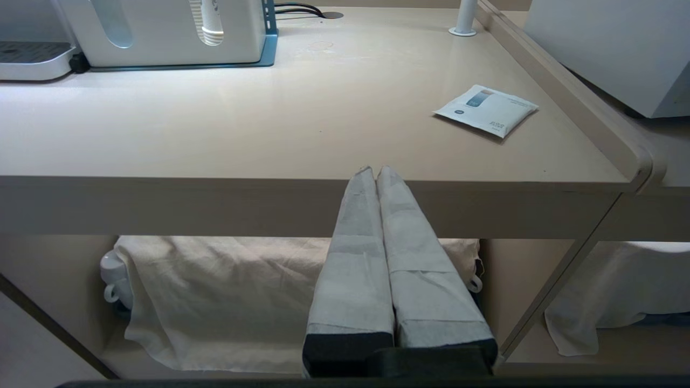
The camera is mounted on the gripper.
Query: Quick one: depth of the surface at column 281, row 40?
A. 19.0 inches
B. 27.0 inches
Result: B. 27.0 inches
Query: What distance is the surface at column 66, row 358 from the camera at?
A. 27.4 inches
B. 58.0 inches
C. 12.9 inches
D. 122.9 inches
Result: A. 27.4 inches
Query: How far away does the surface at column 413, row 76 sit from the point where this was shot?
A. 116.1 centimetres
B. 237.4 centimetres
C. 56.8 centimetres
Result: C. 56.8 centimetres
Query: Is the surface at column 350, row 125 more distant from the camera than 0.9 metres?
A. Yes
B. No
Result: B. No
